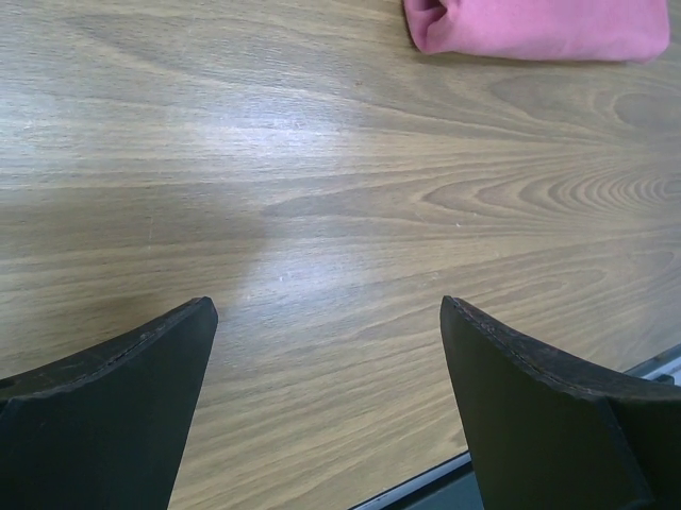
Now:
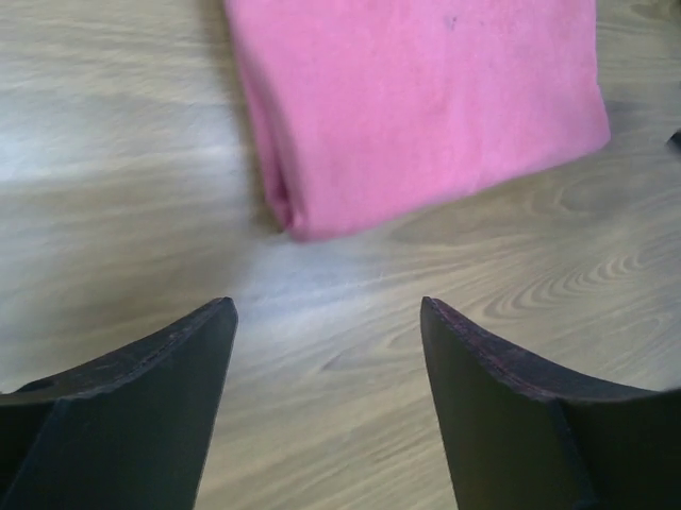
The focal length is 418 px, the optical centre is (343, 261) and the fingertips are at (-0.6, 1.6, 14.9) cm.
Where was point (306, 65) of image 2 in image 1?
out of view
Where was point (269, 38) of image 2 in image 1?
out of view
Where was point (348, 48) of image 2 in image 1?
out of view
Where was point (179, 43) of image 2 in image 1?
out of view
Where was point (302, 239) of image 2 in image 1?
[440, 41]
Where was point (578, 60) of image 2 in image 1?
out of view
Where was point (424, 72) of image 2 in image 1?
out of view
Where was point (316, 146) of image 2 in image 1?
out of view
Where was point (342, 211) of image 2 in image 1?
[481, 17]
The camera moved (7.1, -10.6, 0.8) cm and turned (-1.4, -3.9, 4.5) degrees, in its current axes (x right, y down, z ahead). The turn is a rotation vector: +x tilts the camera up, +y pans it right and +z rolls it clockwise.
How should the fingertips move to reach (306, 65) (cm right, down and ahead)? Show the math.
In image 1: out of view, so can't triangulate
Depth ≈ 17.9 cm
Right of the camera = (x - centre x) × depth / focal length = (306 - 343) × 17.9 / 418 = -1.6 cm
Down from the camera = (y - centre y) × depth / focal length = (65 - 261) × 17.9 / 418 = -8.4 cm
From the fingertips = (right, down, depth) - fingertips = (-1.6, -8.4, 17.9) - (-0.6, 1.6, 14.9) = (-1.0, -10.0, 3.0) cm
Would closing now pinch that exact spot? no
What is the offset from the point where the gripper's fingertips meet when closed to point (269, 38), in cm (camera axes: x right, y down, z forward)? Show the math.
In image 1: out of view, so can't triangulate
Depth ≈ 17.1 cm
Right of the camera = (x - centre x) × depth / focal length = (269 - 343) × 17.1 / 418 = -3.0 cm
Down from the camera = (y - centre y) × depth / focal length = (38 - 261) × 17.1 / 418 = -9.1 cm
From the fingertips = (right, down, depth) - fingertips = (-3.0, -9.1, 17.1) - (-0.6, 1.6, 14.9) = (-2.4, -10.7, 2.2) cm
Would closing now pinch that exact spot? no
